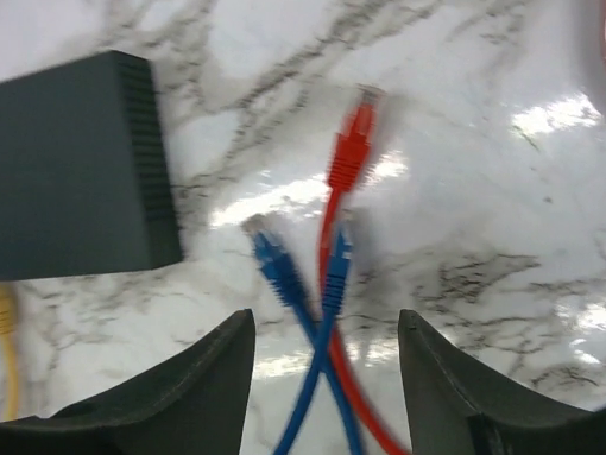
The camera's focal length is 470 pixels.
Prompt: Is the switch at (x=56, y=175) to the gripper's left or to its right?
Response: Left

Prompt: distance camera the red plug at (x=351, y=140)
Give it in inches. A rough figure will do.
Response: 7 in

Prompt: Gripper aimed at the red plug at (x=351, y=140), within 2 in? (yes/no)
Response: Yes

